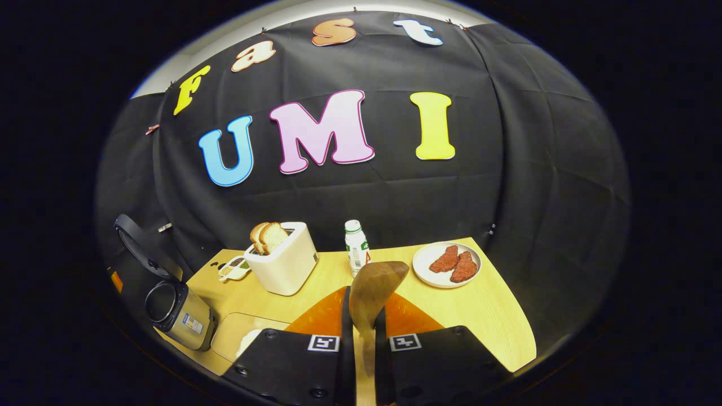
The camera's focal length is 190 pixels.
Find a wooden spoon and give the pixel. Answer: (369, 298)
